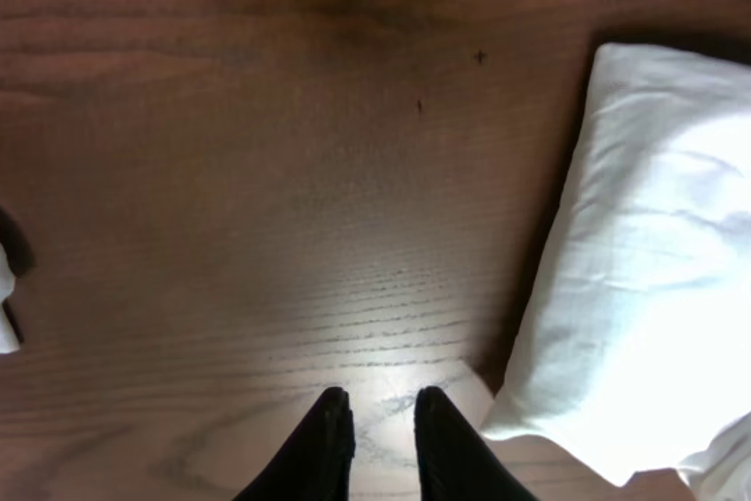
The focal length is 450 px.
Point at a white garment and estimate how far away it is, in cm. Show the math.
Location: (673, 329)
Edge pixels: (645, 470), (743, 67)
Size in pixels = sqrt((743 - 645)^2 + (470 - 67)^2) = 415 px
True size ≈ 19.9 cm
Depth = focal length * true size / size in pixels = 450 * 19.9 / 415 = 21.6 cm
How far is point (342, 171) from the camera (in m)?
0.232
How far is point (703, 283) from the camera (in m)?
0.208
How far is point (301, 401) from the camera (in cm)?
26.2
